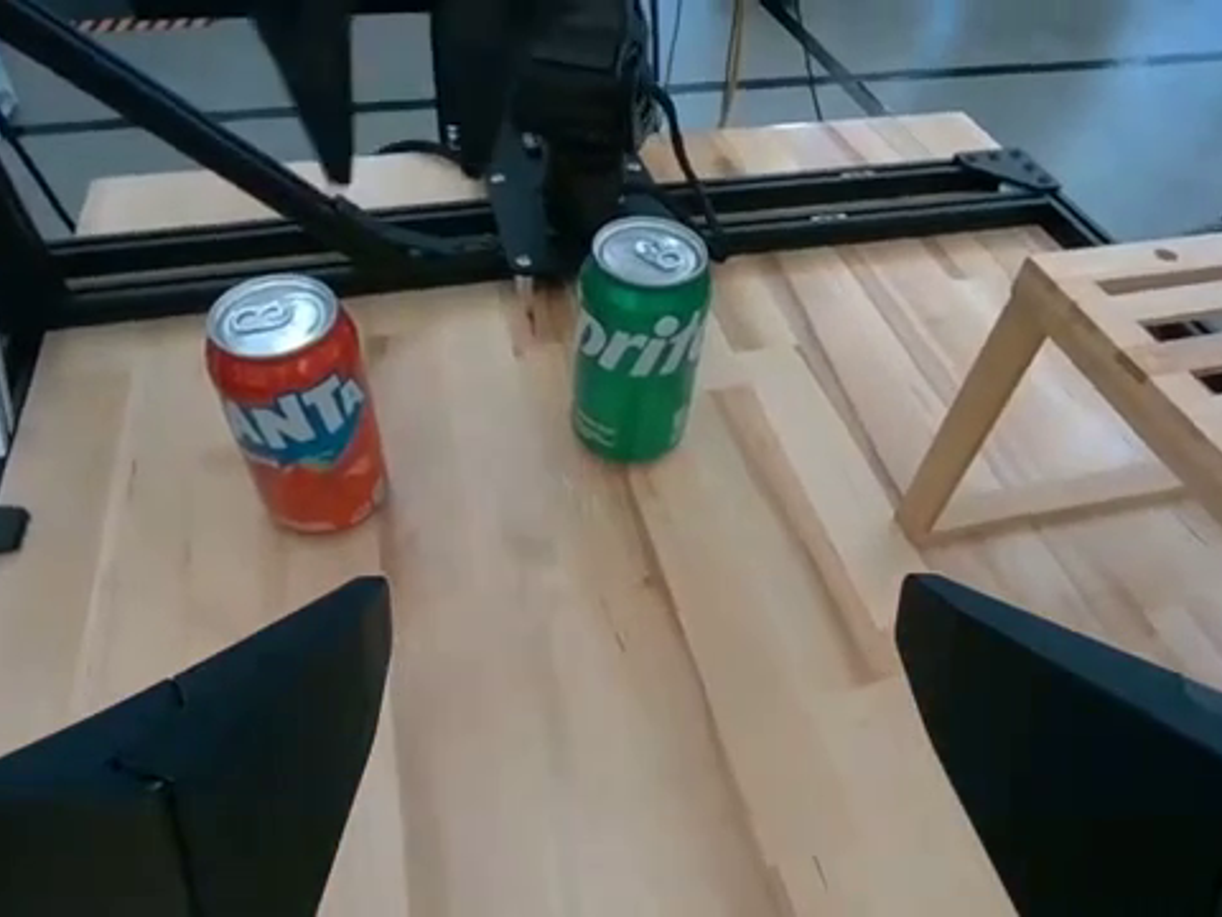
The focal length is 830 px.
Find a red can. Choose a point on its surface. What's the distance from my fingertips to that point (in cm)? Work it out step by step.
Where the fingertips would meet: pixel (655, 605), depth ≈ 10.9 cm
Red can: pixel (281, 347), depth ≈ 33.9 cm
Forward = object depth − fingertip depth = 33.9 − 10.9 = 23.0 cm
Right of the fingertips ≈ -13.2 cm
Down from the fingertips ≈ -6.6 cm
Distance = √(forward² + right² + down²) = √(23.0² + (-13.2)² + (-6.6)²) = 27.3 cm
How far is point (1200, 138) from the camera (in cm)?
260.0
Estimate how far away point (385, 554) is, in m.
0.420
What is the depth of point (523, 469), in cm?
46.1
